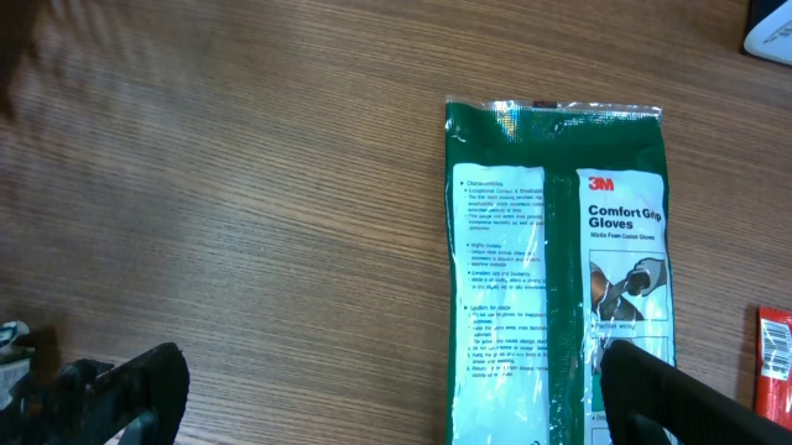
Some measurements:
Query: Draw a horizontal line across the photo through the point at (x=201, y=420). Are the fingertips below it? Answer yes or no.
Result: No
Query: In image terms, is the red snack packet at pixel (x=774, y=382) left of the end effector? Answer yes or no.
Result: No
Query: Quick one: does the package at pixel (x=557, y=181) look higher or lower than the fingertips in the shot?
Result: Higher
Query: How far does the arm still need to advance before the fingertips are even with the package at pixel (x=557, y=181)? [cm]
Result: About 14.8 cm
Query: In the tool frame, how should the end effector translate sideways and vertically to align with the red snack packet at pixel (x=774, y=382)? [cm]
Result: Right by 21.8 cm; down by 11.1 cm
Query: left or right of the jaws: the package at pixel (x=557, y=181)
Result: Right
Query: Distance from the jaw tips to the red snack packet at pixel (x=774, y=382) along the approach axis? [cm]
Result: About 9.6 cm
